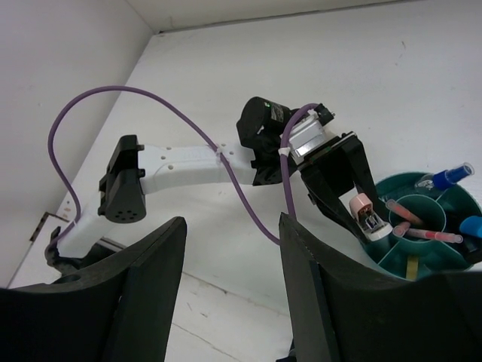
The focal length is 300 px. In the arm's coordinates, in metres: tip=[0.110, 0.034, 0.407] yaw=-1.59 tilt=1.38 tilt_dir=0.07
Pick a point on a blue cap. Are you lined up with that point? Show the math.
Blue cap: pixel (471, 226)
Spot straight below the gripper: (347, 301)
Offset right in the image ≈ 0.166 m
Offset up in the image ≈ 0.061 m
Image right, in the arm's axes = (cos(yaw), sin(yaw)) = (cos(-1.59), sin(-1.59)) = (-0.019, -1.000)
Image up, in the arm's axes = (-sin(yaw), cos(yaw)) = (1.000, -0.019)
Move = offset right × image right + offset up × image up = 0.166 × (-0.019, -1.000) + 0.061 × (1.000, -0.019) = (0.058, -0.167) m
Target = tip + move = (0.110, 0.034) + (0.058, -0.167) = (0.168, -0.133) m
Length of the move = √(0.058² + (-0.167)²) = 0.177 m
Lined up (within 0.02 m)? 0.177 ≥ 0.02, so no
